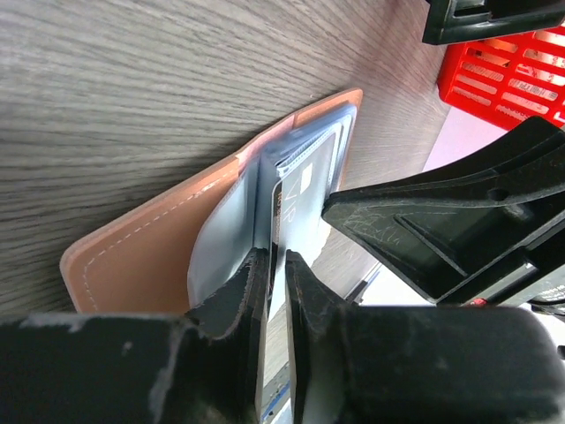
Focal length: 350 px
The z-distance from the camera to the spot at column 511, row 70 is 33cm.
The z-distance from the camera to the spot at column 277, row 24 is 11cm.
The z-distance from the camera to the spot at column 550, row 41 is 30cm.
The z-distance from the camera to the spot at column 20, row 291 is 7cm.
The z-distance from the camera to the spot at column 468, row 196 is 16cm.
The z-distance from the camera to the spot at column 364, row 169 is 28cm.
